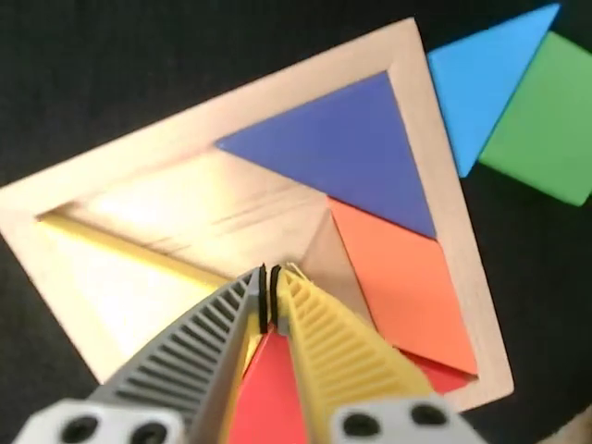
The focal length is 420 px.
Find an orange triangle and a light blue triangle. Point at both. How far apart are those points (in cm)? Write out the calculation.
Orange triangle: pixel (399, 277), depth ≈ 12.6 cm
Light blue triangle: pixel (481, 83), depth ≈ 10.8 cm
Gap across the image ≈ 5.5 cm
Depth gap = 12.6 − 10.8 = 1.8 cm
Total distance = √(gap across the image² + depth gap²) = √(5.5² + 1.8²) = 5.8 cm
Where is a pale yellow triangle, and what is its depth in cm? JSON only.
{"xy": [120, 288], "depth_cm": 12.3}
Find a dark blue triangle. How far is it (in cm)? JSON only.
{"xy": [351, 148], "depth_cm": 11.4}
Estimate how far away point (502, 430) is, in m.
0.144
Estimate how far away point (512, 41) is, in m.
0.105
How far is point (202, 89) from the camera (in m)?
0.108
